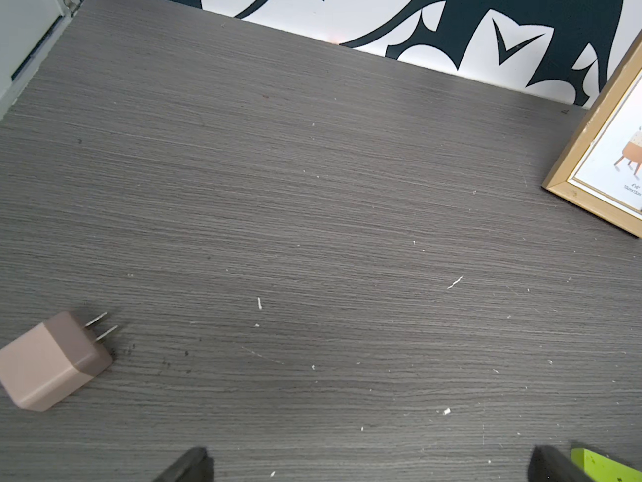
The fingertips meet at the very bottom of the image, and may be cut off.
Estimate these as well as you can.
How far away along the pointing direction is the pink plug adapter @ (x=55, y=359) from the gripper fingertips (mm)?
Answer: 100 mm
Is the pink plug adapter @ (x=55, y=359) left or right of the gripper, and by how much (mm)?
Answer: 192 mm left
